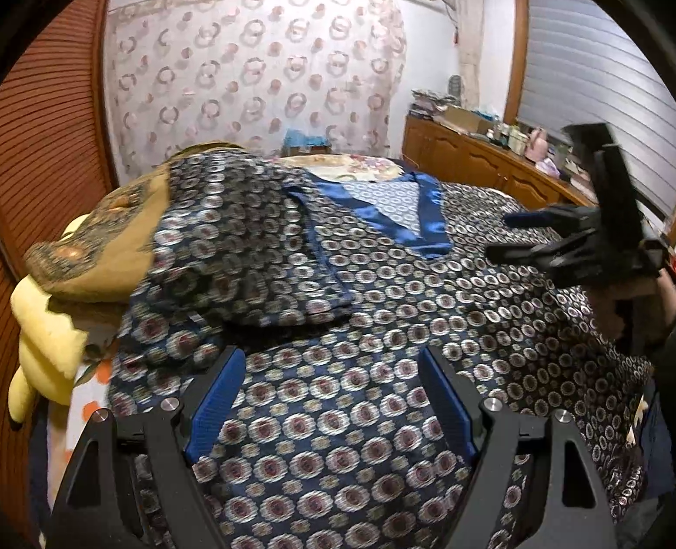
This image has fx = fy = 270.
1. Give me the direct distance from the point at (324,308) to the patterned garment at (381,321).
I'd say 4.4 centimeters.
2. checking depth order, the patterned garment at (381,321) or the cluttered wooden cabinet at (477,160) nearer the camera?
The patterned garment is closest.
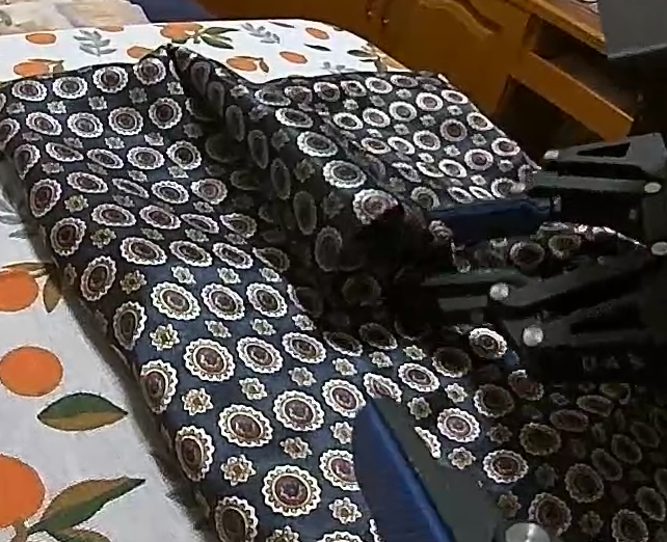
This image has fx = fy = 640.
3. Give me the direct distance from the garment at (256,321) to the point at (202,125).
I'd say 11.7 centimeters.
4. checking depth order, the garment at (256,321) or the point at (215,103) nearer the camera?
The garment at (256,321) is closest.
